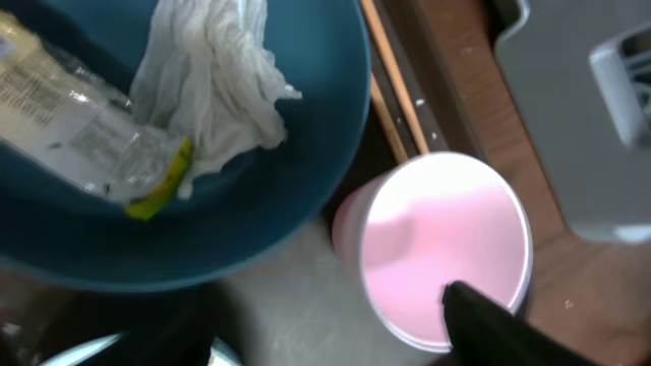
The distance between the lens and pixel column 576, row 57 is 7.7 inches.
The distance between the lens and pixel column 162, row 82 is 6.7 inches.
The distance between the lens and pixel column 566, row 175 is 9.1 inches.
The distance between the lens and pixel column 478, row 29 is 9.4 inches.
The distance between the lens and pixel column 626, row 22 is 6.7 inches.
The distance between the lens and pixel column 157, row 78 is 6.7 inches.
